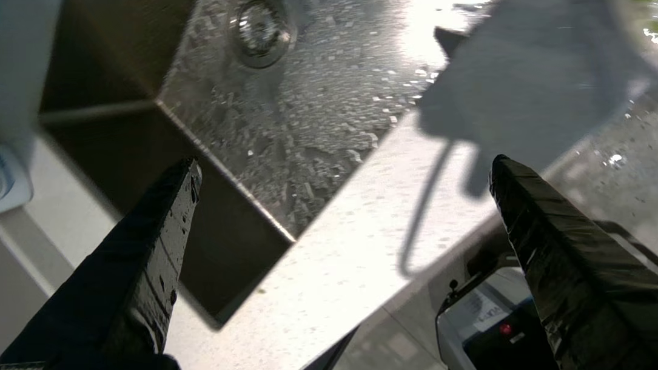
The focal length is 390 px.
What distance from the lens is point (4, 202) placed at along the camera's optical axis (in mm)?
539

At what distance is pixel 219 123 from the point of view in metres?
0.663

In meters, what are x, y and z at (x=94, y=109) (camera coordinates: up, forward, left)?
(0.118, 0.595, 0.366)

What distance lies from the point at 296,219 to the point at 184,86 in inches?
11.88

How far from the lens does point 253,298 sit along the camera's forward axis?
1.390 feet

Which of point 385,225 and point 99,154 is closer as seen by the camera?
point 385,225

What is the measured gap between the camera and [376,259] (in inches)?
13.40

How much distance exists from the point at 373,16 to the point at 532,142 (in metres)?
0.310

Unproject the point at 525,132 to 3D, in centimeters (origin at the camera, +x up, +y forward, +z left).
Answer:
(3.5, 26.2, -12.9)

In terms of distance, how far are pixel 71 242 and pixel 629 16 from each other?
0.674 metres

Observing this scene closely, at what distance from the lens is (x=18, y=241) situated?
0.583 metres

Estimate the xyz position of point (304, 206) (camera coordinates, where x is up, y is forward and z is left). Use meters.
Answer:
(-0.035, 0.637, 0.042)

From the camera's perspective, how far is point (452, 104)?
10.90 inches

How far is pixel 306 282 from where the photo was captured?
383 mm

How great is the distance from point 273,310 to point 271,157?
288mm

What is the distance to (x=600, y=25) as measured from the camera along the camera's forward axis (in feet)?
0.750

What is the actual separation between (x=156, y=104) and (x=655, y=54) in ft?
2.277

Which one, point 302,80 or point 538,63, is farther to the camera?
point 302,80

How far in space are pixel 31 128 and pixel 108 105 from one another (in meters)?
0.113

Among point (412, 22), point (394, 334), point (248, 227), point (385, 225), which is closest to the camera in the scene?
point (385, 225)

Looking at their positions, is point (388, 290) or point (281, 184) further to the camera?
point (281, 184)

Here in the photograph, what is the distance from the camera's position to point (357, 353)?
1610 mm

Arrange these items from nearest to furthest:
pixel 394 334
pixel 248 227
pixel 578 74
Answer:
pixel 578 74, pixel 248 227, pixel 394 334
